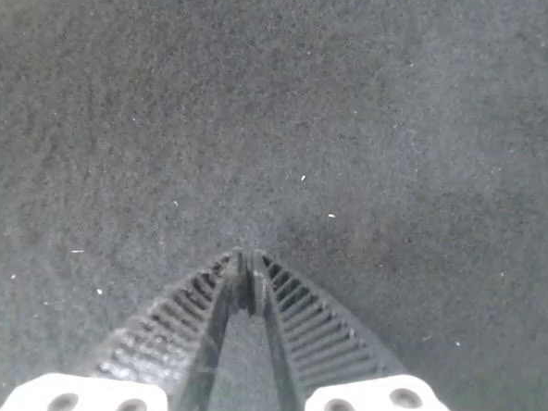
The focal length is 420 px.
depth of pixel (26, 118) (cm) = 15.7
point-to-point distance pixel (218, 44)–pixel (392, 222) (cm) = 9.2
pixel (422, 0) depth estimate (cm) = 15.6
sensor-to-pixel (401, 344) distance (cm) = 15.1
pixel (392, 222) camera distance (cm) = 15.3
